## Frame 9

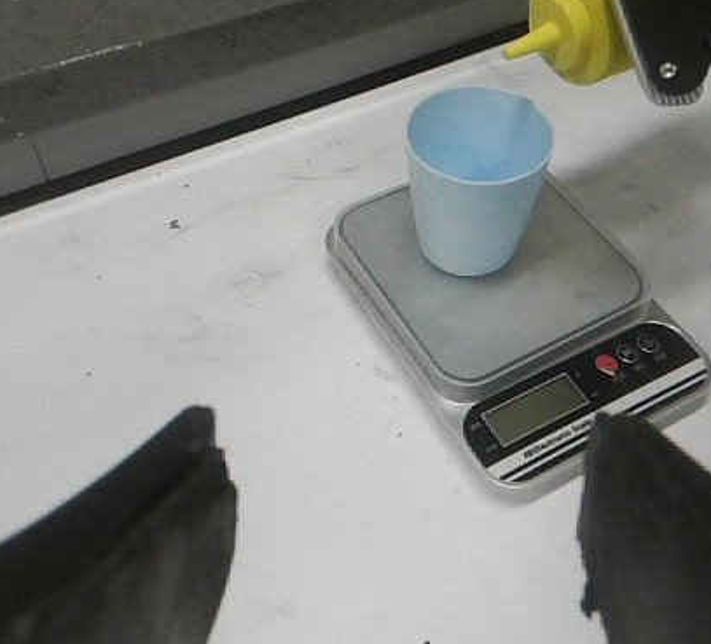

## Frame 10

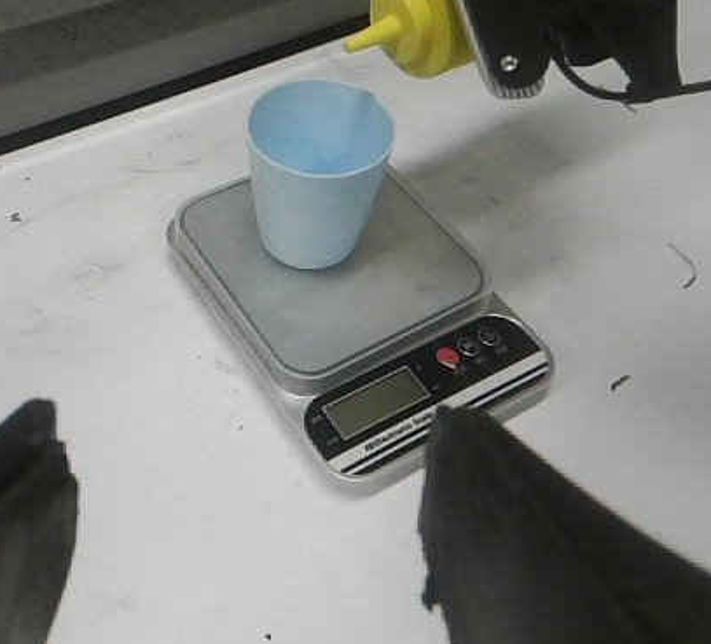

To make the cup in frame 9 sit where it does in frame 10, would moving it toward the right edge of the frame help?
no

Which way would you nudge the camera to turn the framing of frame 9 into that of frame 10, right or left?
right

